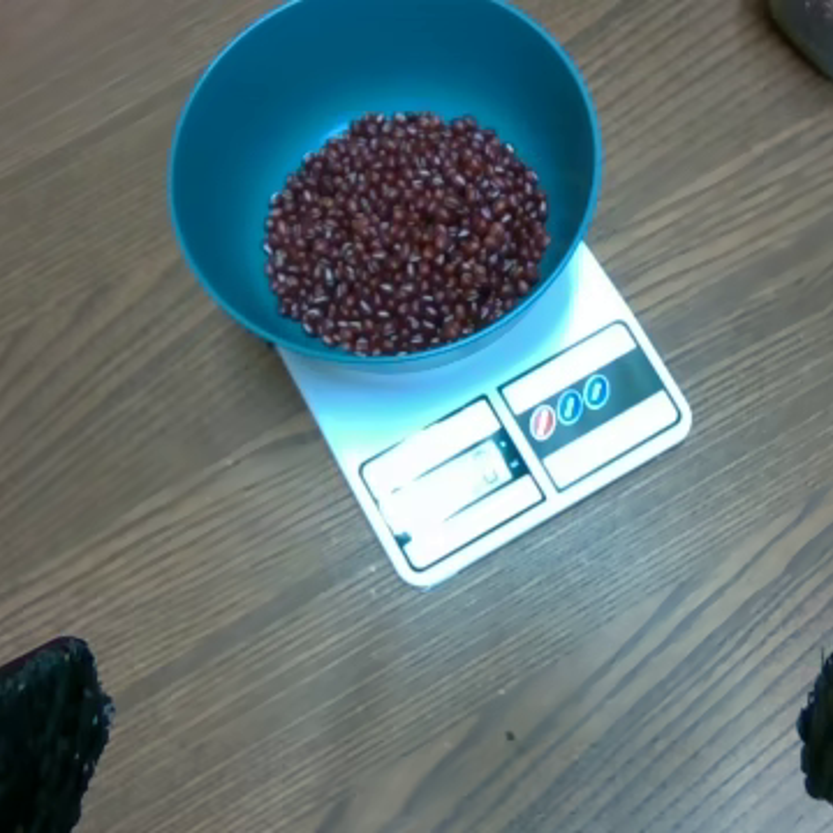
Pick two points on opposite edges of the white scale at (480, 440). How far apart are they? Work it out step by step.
True size ~ 15.2 cm
Opposite edges: (346, 475), (635, 319)
Apparent size = sqrt((635 - 346)**2 + (475 - 319)**2) = 328 px
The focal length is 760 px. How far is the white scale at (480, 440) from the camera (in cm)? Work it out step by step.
Depth = focal length * true size / apparent size = 760 * 15.2 / 328 = 35.2 cm
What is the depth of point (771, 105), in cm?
39.9
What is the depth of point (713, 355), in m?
0.365
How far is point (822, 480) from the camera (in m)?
0.348
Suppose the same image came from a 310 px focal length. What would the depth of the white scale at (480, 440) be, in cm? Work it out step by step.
Depth = focal length * true size / apparent size = 310 * 15.2 / 328 = 14.4 cm
